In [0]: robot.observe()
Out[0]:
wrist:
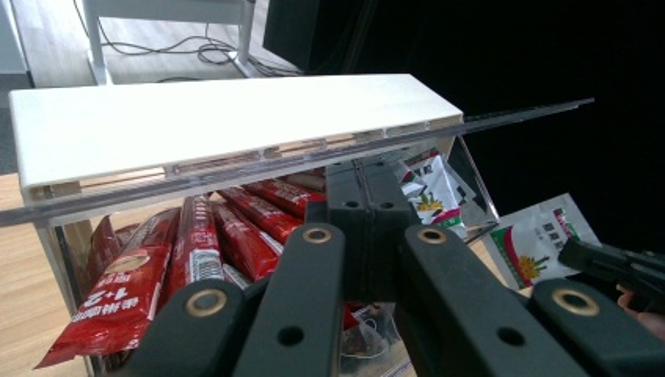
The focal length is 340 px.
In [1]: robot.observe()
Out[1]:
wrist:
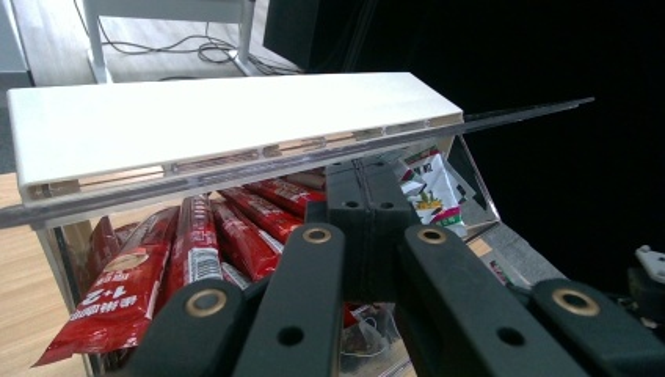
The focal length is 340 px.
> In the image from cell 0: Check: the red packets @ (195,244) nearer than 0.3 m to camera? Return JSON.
{"result": true}
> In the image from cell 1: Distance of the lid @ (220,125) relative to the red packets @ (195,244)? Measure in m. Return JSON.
{"result_m": 0.06}
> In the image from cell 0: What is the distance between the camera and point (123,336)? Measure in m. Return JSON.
{"result_m": 0.10}
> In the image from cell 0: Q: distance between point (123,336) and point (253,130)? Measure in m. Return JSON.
{"result_m": 0.11}
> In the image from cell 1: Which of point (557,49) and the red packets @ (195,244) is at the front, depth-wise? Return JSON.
{"result": "red packets @ (195,244)"}
